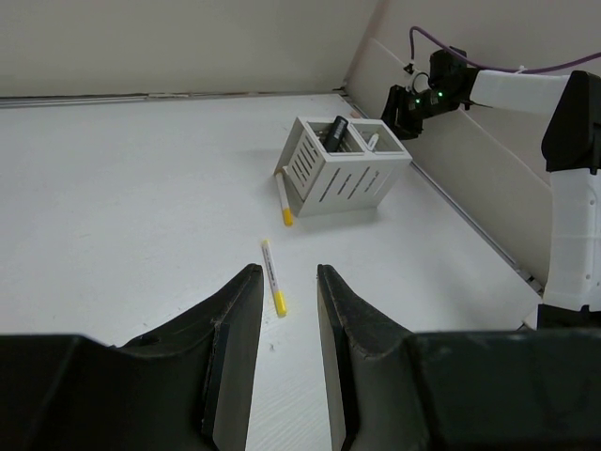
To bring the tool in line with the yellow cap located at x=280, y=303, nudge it left.
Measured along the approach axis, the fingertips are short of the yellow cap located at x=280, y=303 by 15.9 cm.
